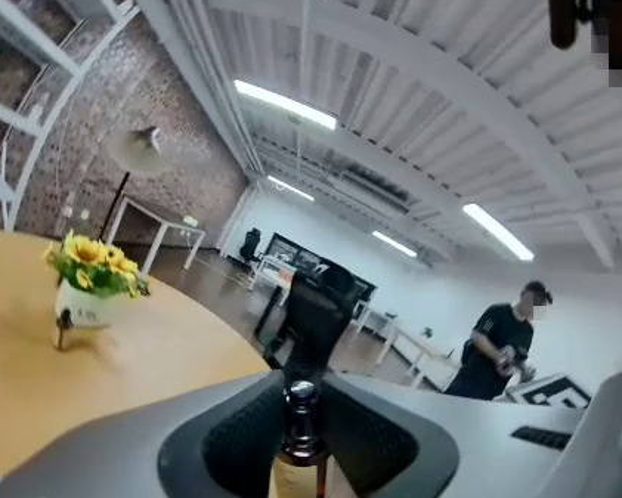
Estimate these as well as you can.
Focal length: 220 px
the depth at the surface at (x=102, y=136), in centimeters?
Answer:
approx. 161.3 centimeters
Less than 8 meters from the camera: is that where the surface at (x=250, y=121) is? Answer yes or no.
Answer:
yes
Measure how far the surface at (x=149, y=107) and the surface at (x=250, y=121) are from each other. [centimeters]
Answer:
approx. 224.1 centimeters
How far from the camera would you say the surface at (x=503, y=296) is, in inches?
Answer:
approx. 134.5 inches
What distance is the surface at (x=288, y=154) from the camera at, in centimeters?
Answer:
approx. 450.9 centimeters
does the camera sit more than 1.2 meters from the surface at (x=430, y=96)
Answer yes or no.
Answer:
yes
